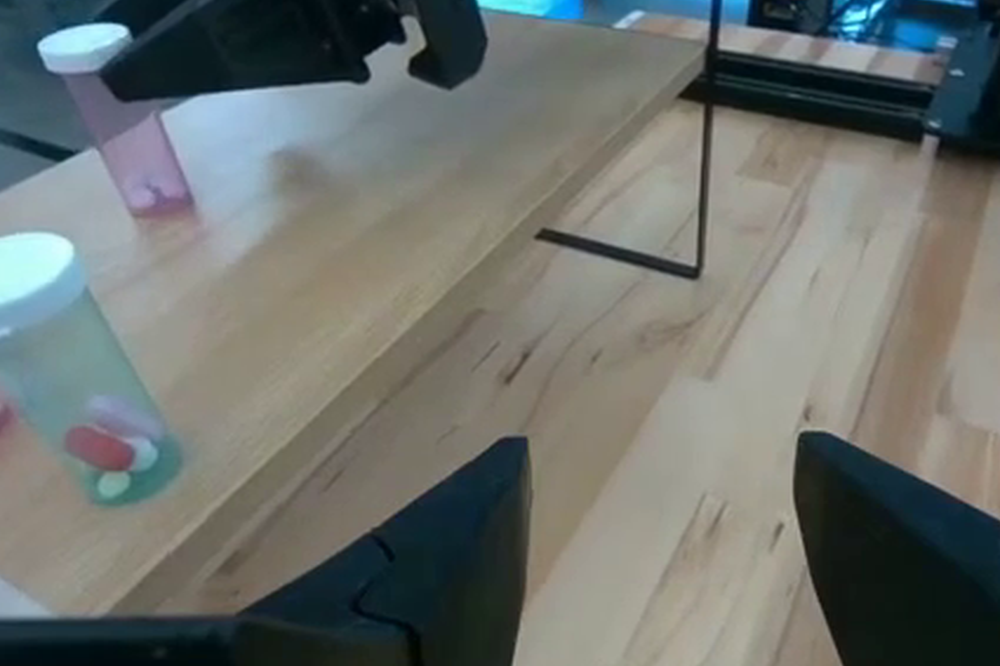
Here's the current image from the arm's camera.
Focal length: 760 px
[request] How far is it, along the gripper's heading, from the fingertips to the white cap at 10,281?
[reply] Around 4.3 centimetres forward.
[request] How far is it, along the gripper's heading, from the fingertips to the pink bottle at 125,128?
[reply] Around 17.0 centimetres forward.
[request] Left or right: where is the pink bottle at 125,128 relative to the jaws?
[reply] Left, as far as I can tell.
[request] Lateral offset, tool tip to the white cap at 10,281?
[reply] 12.2 centimetres to the left, more or less.
